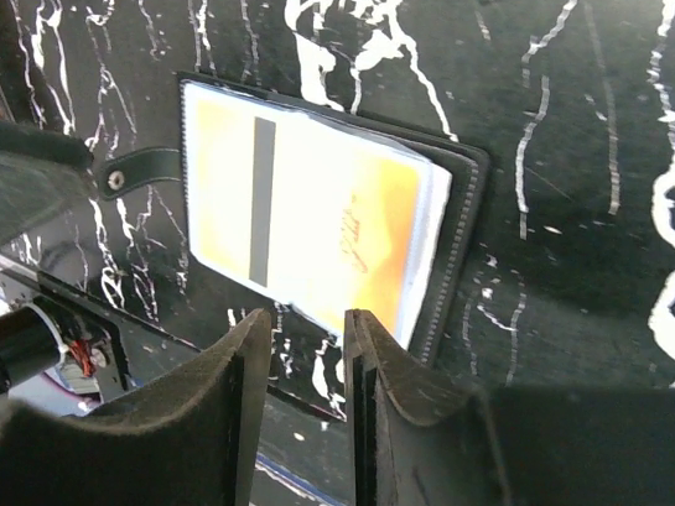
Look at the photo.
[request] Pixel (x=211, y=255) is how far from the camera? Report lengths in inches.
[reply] 10.3 inches.
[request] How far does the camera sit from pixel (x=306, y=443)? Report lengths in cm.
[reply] 30.2 centimetres.
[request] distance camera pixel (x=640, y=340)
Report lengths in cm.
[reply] 16.4 centimetres.
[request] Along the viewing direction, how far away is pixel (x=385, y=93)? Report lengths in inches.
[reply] 7.3 inches.
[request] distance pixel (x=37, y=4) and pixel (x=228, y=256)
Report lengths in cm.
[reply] 19.9 centimetres.
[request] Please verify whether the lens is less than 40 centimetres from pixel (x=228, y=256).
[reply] Yes.
